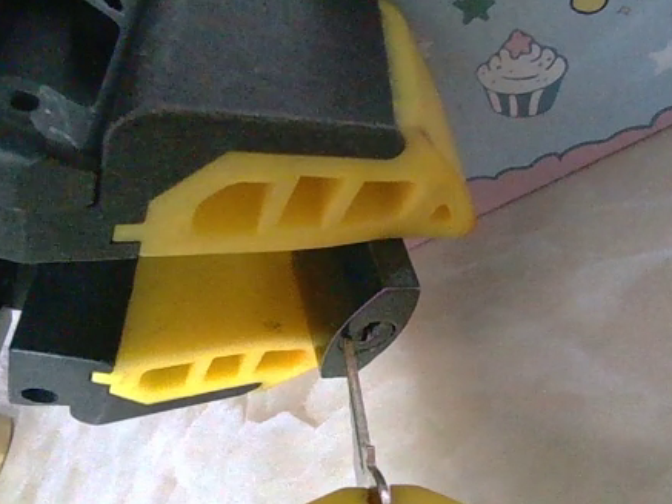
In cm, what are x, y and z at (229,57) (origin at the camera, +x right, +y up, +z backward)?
(-1.4, 2.5, -8.1)

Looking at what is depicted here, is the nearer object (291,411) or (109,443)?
(291,411)

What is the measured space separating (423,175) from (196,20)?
38 millimetres

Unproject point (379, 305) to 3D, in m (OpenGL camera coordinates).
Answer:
(0.008, -0.010, -0.109)

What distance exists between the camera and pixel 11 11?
0.256 ft

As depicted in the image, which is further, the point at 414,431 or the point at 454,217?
the point at 414,431

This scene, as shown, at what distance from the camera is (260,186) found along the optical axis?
0.083 m

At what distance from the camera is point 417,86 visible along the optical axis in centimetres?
9.6

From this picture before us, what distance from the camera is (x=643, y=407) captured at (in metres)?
0.096

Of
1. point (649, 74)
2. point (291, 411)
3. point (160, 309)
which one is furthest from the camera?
point (291, 411)

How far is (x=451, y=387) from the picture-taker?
129mm

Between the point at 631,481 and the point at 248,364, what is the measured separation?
7.0cm

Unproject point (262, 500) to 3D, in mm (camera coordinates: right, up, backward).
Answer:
(-19, -65, -154)

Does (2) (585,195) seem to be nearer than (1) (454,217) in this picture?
No

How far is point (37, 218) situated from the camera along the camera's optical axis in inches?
2.74

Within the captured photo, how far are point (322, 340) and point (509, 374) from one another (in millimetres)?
39

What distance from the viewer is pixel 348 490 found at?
8.5cm

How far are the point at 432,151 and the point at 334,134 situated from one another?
0.016 m

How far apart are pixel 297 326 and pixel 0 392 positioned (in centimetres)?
37.4

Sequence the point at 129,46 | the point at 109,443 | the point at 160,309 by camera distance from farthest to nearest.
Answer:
1. the point at 109,443
2. the point at 160,309
3. the point at 129,46

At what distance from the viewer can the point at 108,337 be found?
0.321ft

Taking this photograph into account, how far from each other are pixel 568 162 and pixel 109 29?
100 millimetres

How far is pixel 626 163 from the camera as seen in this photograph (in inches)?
5.00
